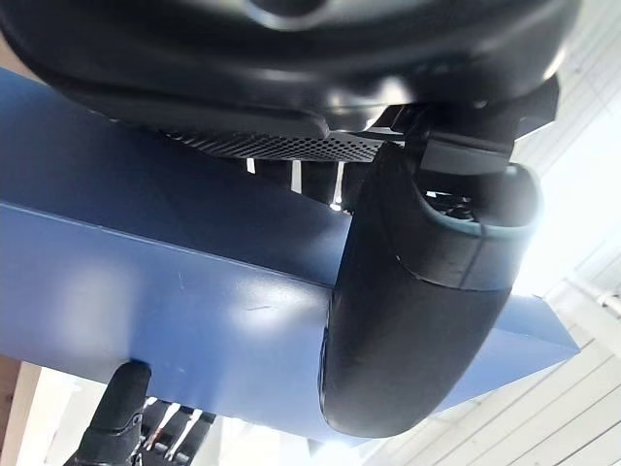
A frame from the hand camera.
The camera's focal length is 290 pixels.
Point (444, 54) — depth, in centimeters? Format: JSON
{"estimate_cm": 4.3}
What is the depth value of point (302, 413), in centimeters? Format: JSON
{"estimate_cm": 18.6}
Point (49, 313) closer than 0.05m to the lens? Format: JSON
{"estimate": false}
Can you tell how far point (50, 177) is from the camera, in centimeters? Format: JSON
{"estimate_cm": 8.1}
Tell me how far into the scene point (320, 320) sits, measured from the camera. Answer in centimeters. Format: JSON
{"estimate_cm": 10.2}
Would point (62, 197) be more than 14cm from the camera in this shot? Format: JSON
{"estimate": false}
